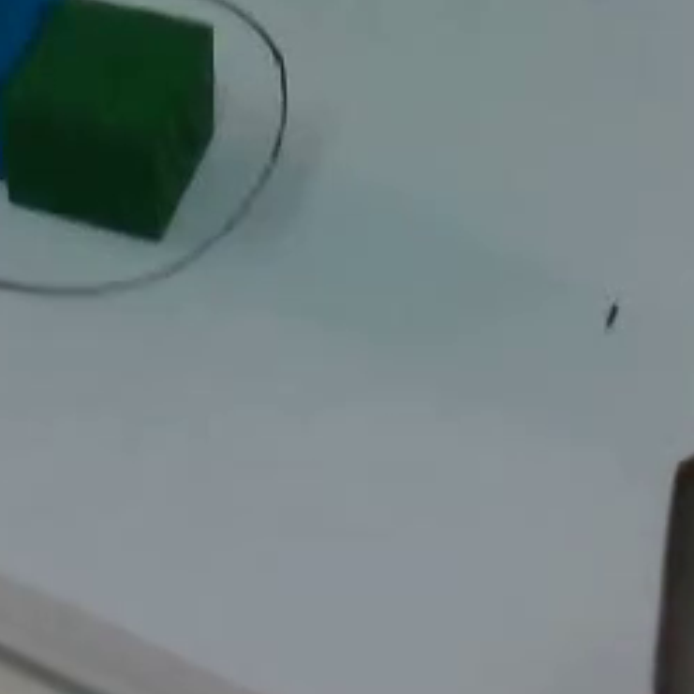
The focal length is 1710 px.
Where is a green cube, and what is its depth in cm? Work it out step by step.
Position in the image: (108, 96)
Edges: (81, 219), (133, 9)
Span in the image = sqrt((133 - 81)^2 + (219 - 9)^2) = 216 px
Physical span ≈ 6.4 cm
Depth = focal length * physical span / span in the image = 1710 * 6.4 / 216 = 50.7 cm
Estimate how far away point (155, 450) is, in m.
0.456
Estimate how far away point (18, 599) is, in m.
0.426
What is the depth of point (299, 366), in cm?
47.4
